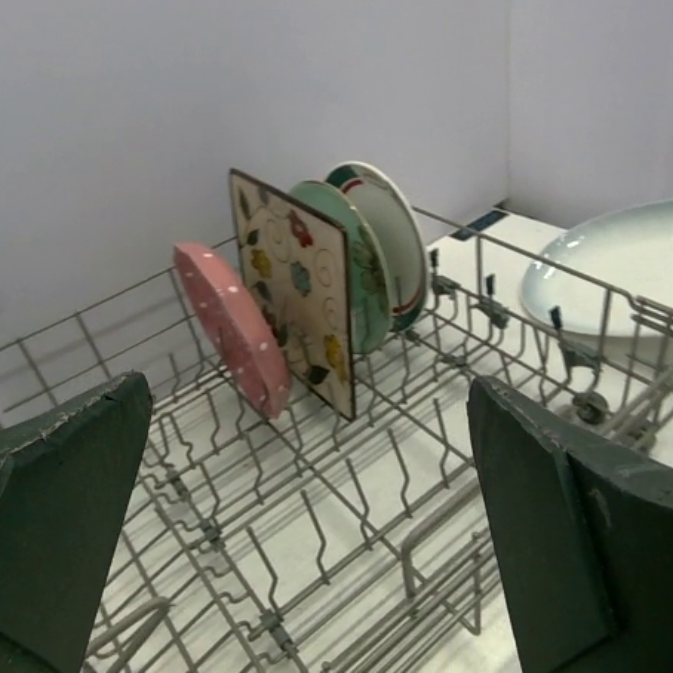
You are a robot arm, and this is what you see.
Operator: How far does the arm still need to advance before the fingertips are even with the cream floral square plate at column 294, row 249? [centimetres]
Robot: about 32.4 cm
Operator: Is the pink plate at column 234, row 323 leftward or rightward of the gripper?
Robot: left
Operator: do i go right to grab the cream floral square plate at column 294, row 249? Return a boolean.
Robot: false
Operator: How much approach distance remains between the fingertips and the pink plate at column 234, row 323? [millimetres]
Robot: about 228 mm
